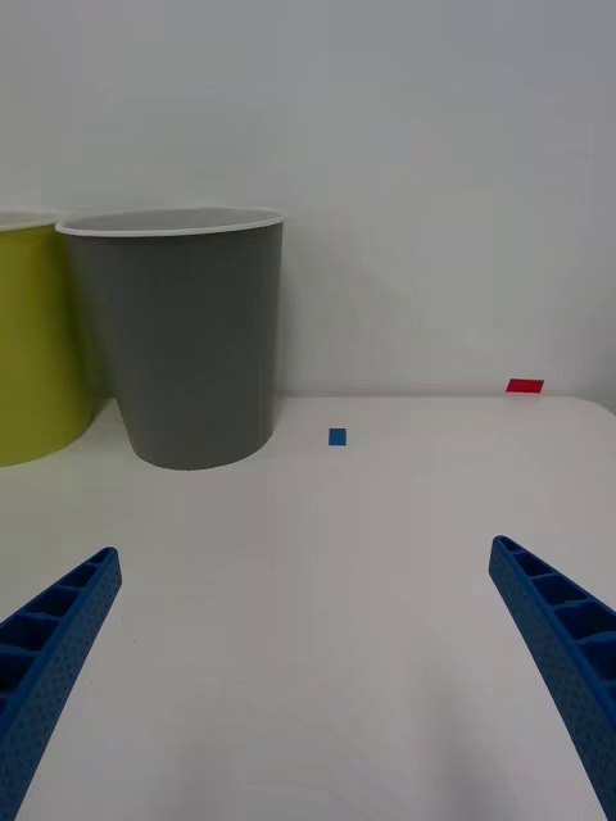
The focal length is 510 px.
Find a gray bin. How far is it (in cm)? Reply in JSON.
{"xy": [186, 348], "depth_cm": 44.5}
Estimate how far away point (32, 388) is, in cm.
52.7
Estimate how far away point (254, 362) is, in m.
0.479
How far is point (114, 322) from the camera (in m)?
0.450
